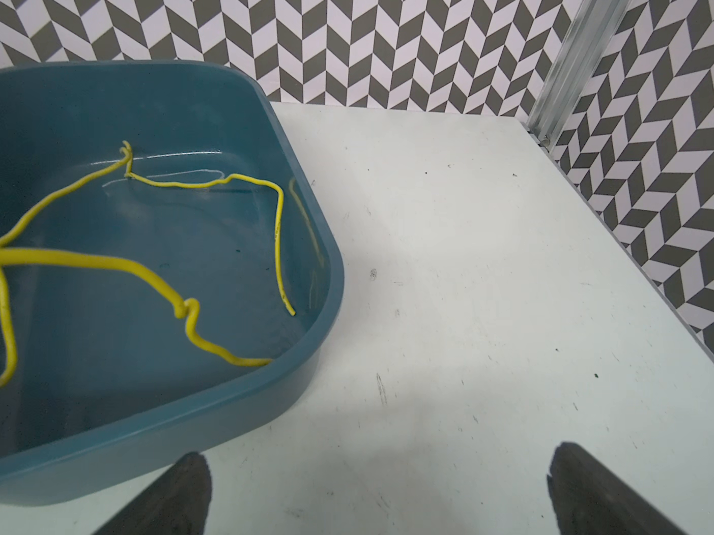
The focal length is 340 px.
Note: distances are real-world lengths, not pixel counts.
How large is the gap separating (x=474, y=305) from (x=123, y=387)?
222 mm

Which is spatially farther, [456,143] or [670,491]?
[456,143]

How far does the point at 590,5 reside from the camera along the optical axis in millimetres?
373

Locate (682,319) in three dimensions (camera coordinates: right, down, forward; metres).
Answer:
(0.302, 0.044, 0.309)

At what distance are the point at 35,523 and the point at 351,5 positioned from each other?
1.448ft

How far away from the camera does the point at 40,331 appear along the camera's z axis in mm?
195

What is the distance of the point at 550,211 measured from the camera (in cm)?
34.7

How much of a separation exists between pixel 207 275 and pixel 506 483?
0.692ft

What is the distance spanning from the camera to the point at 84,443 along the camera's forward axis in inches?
4.12

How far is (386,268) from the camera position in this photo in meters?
0.264

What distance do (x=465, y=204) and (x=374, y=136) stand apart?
0.455 feet

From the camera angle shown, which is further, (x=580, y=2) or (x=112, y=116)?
(x=580, y=2)

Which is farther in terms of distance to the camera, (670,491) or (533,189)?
(533,189)

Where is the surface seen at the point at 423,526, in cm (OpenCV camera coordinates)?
(2.9, 10.9, 15.0)

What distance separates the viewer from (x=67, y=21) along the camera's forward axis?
0.349 metres

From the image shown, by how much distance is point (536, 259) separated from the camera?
0.289 meters

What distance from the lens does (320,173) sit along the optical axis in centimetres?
35.1
